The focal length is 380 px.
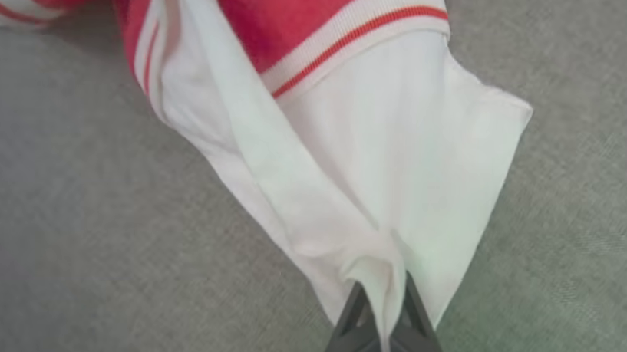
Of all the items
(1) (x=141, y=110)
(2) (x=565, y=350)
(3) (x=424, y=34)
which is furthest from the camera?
(1) (x=141, y=110)

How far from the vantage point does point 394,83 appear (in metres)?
0.13

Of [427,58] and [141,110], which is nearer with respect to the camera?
[427,58]

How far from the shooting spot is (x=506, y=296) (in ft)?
0.37

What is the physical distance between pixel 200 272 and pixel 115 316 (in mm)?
32

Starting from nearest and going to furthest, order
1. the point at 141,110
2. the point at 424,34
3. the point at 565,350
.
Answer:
the point at 565,350
the point at 424,34
the point at 141,110

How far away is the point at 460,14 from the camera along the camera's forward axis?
15.2 cm

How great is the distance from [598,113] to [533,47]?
0.117 ft

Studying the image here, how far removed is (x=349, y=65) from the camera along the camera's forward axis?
0.430ft

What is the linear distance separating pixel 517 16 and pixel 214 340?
166mm

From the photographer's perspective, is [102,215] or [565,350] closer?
[565,350]

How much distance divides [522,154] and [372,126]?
0.181 ft

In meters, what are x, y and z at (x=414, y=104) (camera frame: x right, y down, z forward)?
(0.033, -0.023, 0.124)

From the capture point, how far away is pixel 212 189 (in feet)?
0.47

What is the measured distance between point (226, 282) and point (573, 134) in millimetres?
133

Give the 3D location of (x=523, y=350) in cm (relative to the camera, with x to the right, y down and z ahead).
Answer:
(6.5, 5.4, 10.6)

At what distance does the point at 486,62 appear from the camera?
14.2 cm

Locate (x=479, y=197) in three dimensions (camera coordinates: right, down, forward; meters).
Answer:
(0.054, 0.007, 0.117)

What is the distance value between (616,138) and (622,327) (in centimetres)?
6.7

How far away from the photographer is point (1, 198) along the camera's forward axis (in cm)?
16.0

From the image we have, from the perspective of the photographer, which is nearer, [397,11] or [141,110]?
[397,11]

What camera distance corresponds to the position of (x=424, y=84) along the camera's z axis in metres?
0.13

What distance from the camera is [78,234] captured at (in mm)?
148
